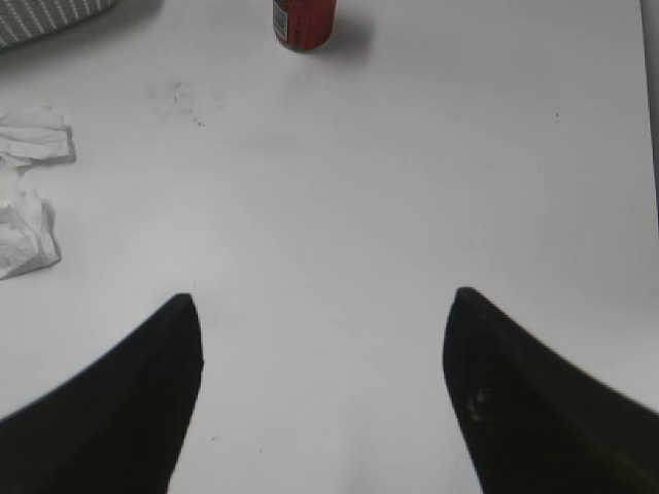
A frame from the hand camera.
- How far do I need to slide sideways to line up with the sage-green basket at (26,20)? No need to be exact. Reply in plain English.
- Around 0.24 metres left.
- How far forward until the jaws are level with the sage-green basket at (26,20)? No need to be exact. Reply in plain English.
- Approx. 0.35 metres.
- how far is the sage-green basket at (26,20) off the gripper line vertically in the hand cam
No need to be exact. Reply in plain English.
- Estimate: 0.06 metres up.
